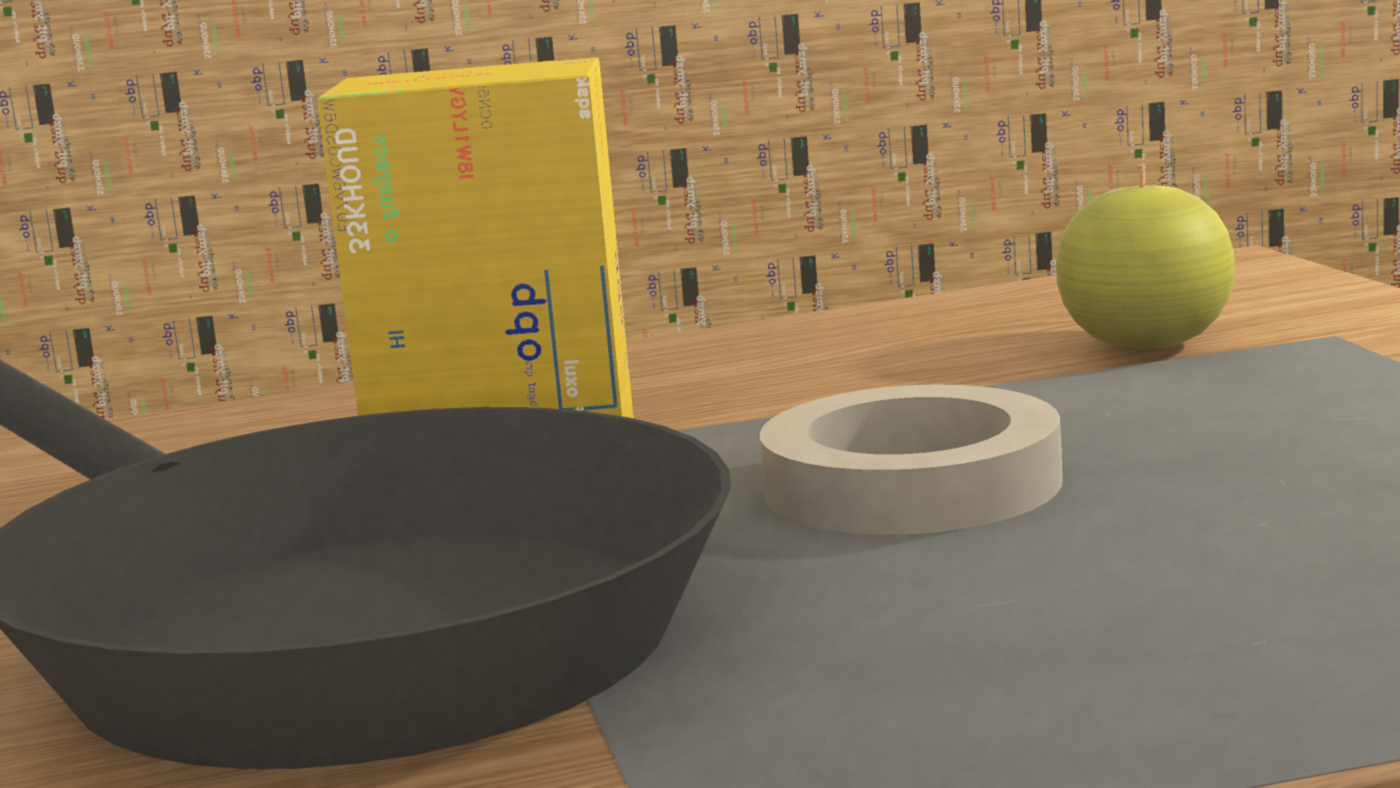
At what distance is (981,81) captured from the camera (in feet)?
12.834

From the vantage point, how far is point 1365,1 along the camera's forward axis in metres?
3.934

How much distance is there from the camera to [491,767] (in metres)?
0.603

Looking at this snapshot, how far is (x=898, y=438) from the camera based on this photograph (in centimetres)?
85.1

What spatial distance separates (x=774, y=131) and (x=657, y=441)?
3190 mm

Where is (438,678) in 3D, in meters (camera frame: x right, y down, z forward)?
(-0.072, 0.078, 0.597)

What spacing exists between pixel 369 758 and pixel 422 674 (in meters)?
0.036

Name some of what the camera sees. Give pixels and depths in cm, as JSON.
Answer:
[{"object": "pan", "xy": [345, 572], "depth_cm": 76.2}]

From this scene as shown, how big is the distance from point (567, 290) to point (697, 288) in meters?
3.150

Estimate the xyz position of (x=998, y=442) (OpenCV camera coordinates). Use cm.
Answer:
(10.7, 1.7, 77.8)

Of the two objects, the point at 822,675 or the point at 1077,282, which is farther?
the point at 1077,282

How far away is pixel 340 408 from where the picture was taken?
100.3 centimetres

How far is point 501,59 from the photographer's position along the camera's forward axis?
383.1 centimetres

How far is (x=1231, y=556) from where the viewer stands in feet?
2.343

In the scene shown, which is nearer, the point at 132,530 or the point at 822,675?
the point at 822,675

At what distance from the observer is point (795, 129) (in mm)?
3905

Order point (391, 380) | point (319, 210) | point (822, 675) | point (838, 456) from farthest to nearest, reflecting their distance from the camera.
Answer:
point (319, 210) > point (391, 380) > point (838, 456) > point (822, 675)

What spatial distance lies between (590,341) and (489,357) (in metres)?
0.039
